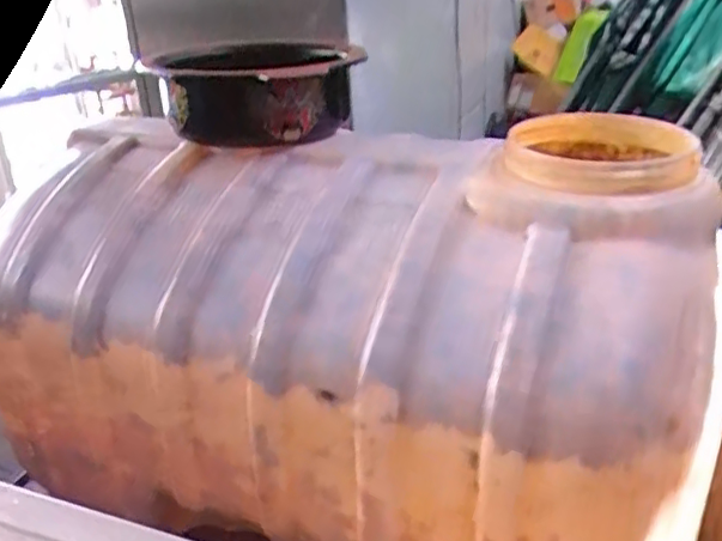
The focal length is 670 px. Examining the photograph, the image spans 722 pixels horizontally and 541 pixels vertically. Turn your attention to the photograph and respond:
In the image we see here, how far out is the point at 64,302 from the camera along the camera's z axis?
100.6 centimetres

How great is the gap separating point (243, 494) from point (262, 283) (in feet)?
0.958

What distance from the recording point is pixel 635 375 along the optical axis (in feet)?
2.333

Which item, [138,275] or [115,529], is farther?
[138,275]

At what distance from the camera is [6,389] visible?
1.064 metres

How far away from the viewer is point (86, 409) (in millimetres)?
1003

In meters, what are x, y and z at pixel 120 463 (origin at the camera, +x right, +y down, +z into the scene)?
(-0.366, 0.294, 1.025)

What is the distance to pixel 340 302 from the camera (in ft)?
2.700

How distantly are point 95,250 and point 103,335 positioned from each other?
16.2 centimetres

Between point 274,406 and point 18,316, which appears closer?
point 274,406

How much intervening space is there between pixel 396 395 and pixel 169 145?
59.5 centimetres

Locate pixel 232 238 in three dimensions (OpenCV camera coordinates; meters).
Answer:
(-0.185, -0.046, 0.975)

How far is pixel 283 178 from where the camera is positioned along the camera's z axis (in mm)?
986

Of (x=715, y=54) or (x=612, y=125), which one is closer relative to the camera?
(x=612, y=125)

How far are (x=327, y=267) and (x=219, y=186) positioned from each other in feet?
0.913

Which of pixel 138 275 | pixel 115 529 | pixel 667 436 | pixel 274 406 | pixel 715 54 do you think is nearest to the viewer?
pixel 115 529

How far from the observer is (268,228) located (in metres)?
0.954

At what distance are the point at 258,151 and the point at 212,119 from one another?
0.084 metres

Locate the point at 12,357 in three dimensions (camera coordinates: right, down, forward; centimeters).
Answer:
(-52.8, 13.1, 102.1)

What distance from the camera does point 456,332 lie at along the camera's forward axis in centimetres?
77.7

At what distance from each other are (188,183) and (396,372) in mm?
474

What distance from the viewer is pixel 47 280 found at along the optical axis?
1.033m

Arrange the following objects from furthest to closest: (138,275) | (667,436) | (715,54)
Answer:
1. (715,54)
2. (138,275)
3. (667,436)
